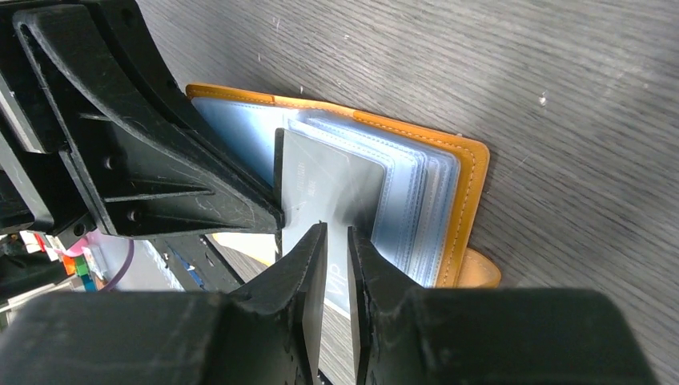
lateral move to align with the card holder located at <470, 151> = Right by 1.8in
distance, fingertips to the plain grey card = 0.9in
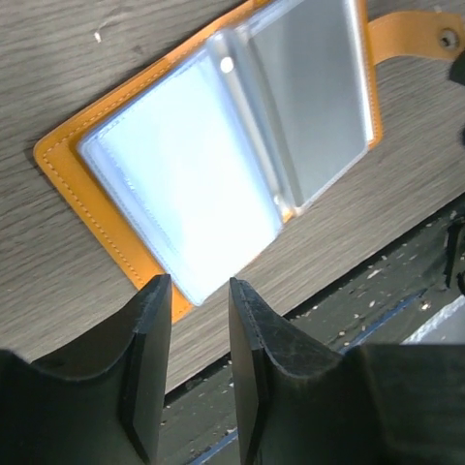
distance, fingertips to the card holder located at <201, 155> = 2.1in
